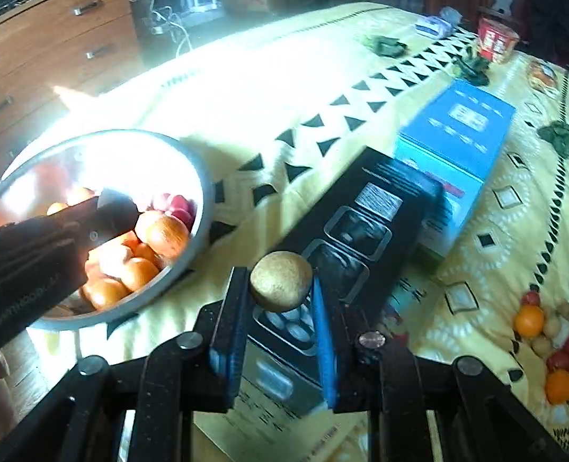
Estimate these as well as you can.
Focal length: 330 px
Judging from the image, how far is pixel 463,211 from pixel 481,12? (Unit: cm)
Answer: 184 cm
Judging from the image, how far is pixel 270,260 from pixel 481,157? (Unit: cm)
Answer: 21 cm
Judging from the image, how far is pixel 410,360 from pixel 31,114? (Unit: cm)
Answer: 127 cm
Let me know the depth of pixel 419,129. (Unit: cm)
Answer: 24 cm
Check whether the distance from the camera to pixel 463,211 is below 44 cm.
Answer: yes
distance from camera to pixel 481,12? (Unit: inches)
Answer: 50 in
